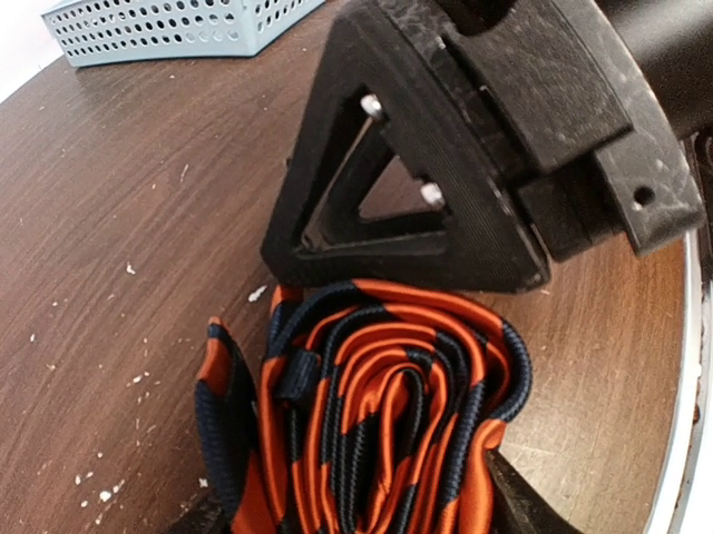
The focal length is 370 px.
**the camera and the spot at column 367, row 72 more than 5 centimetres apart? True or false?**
true

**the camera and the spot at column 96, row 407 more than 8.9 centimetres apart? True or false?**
true

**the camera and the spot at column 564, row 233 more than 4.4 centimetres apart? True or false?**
true

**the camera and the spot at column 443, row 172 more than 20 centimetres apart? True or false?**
false

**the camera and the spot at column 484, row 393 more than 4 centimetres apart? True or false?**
true

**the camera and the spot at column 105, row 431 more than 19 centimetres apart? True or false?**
false

